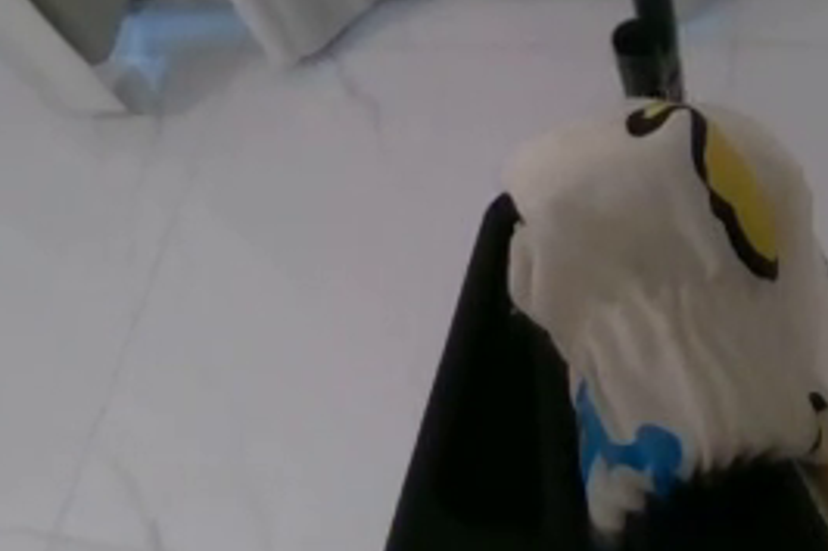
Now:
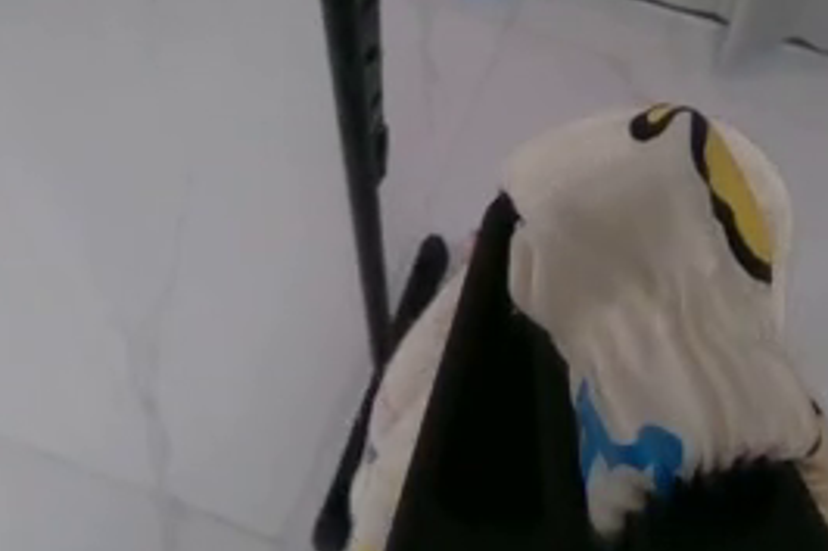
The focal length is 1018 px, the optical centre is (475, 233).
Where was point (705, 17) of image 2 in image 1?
out of view
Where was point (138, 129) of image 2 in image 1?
[403, 256]
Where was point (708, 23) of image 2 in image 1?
out of view
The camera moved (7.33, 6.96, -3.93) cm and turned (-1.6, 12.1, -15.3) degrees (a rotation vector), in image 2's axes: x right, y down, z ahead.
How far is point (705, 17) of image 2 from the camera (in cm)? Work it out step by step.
Same point in image 1: out of view, so can't triangulate
Depth ≈ 151.0 cm
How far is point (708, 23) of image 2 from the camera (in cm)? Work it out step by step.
Same point in image 1: out of view, so can't triangulate
Depth ≈ 150.7 cm
